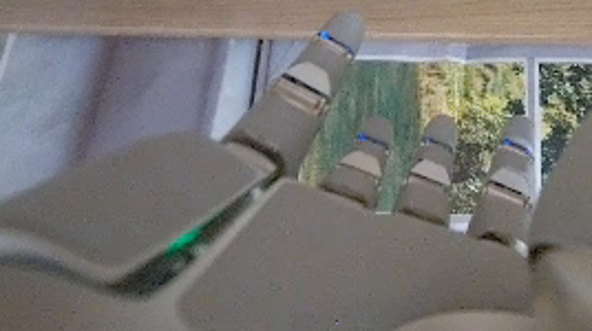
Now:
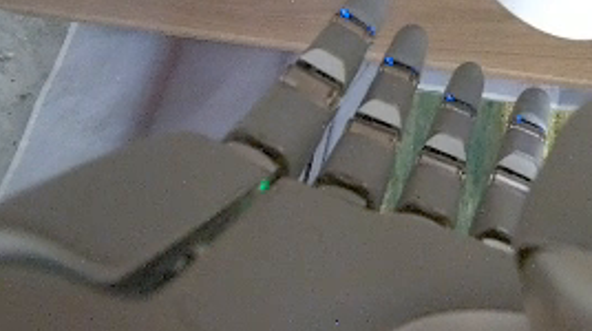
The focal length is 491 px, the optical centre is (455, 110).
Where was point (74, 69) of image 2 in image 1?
[15, 77]
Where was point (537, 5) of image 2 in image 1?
out of view
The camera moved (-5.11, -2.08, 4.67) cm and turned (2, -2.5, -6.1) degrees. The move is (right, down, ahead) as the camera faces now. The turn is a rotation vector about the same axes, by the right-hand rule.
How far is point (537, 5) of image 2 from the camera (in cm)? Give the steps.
Same point in image 1: out of view, so can't triangulate
Depth ~ 15.5 cm
